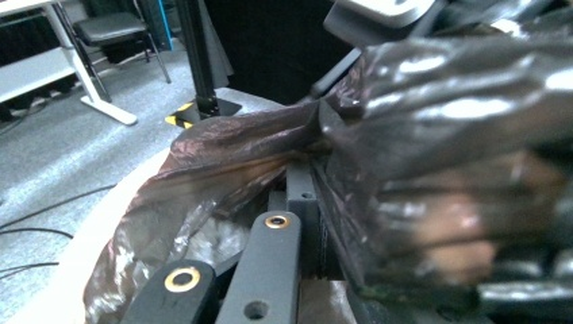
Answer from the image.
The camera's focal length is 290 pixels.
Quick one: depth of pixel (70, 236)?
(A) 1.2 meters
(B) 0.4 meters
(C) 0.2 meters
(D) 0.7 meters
A

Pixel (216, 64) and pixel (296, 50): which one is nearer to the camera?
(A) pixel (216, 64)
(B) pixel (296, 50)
B

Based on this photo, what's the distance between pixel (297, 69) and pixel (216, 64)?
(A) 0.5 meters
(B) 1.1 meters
A

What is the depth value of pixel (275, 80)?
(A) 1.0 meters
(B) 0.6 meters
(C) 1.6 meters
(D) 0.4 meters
C

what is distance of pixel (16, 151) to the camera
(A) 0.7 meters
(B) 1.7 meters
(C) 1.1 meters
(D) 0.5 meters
B

